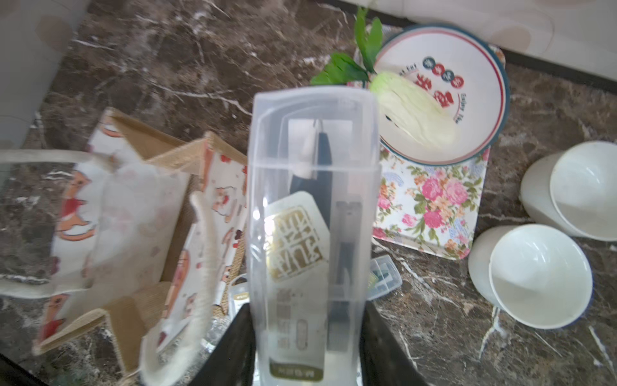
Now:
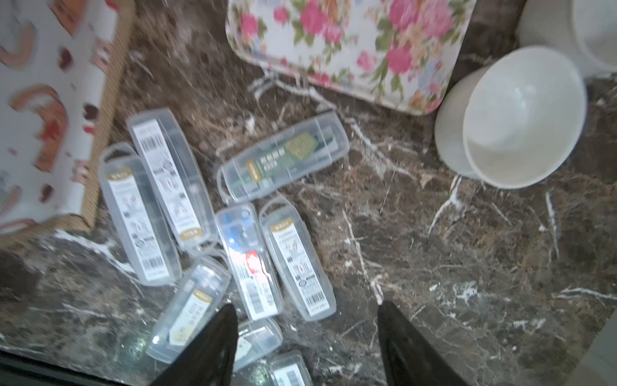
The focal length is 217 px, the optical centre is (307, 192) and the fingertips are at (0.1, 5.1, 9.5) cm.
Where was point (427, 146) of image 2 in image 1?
[464, 280]
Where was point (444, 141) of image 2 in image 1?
[478, 280]
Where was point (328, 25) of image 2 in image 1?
[381, 199]
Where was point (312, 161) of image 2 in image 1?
[374, 291]
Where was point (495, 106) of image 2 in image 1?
[516, 252]
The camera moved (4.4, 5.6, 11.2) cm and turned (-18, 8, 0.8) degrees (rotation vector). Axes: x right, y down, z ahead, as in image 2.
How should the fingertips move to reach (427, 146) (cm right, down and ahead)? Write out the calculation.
Match in image 1: (464, 280)
Lens distortion: small, but non-square pixels can throw off triangulation
Depth by eye ~ 23.7 cm
Right of the camera ~ 13.2 cm
Down from the camera ~ -4.7 cm
Offset = (right, down, depth) - fingertips = (13.2, -4.7, 23.7) - (0.1, 5.1, 9.5) = (13.1, -9.8, 14.2) cm
Between the fingers? no
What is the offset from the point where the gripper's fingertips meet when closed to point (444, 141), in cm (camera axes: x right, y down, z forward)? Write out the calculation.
Match in image 1: (478, 280)
Lens distortion: small, but non-square pixels can throw off triangulation
Depth by eye ~ 21.4 cm
Right of the camera ~ 13.6 cm
Down from the camera ~ -4.7 cm
Offset = (right, down, depth) - fingertips = (13.6, -4.7, 21.4) - (0.1, 5.1, 9.5) = (13.5, -9.8, 11.9) cm
Between the fingers? no
